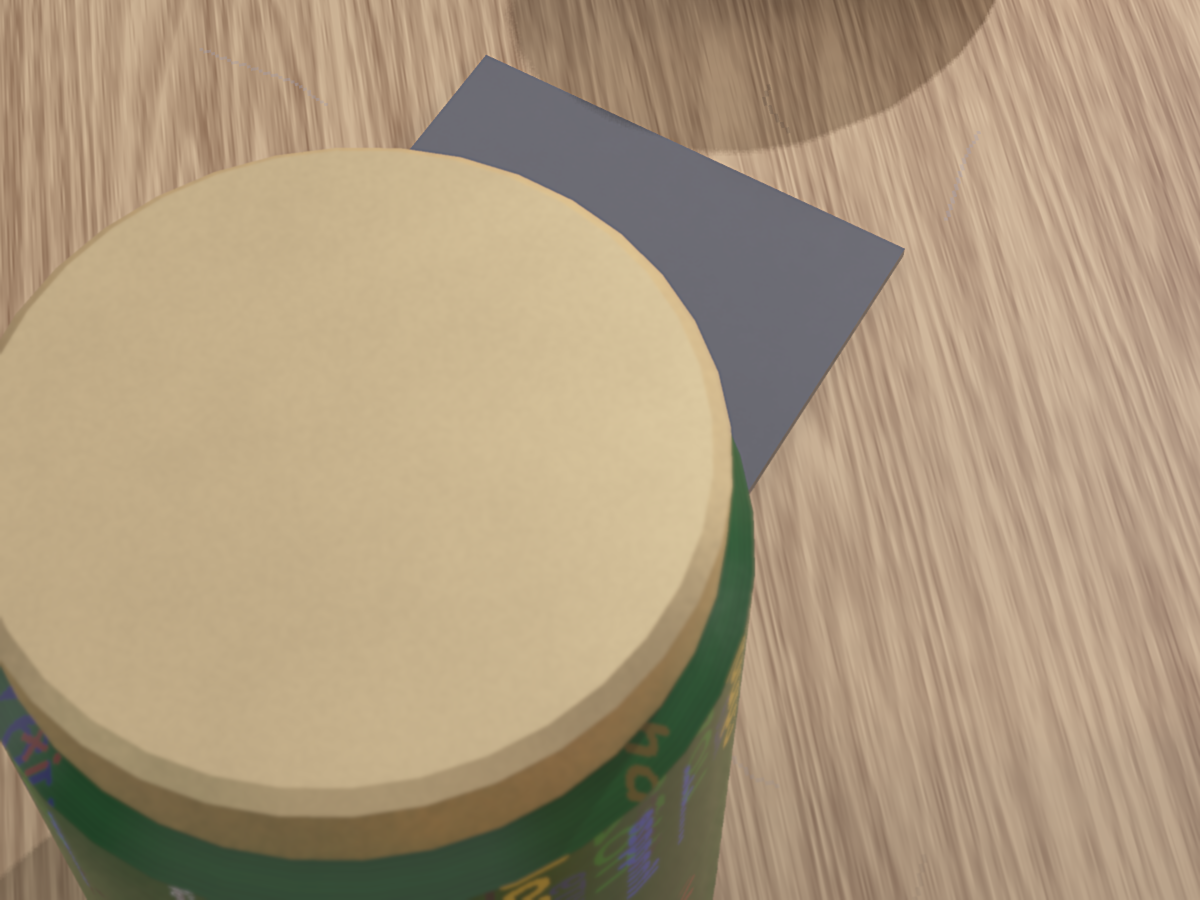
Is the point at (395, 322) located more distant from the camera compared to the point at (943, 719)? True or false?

False.

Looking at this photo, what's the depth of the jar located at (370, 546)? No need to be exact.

Depth: 0.23 m.

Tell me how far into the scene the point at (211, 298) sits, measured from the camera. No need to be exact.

About 0.24 m from the camera.

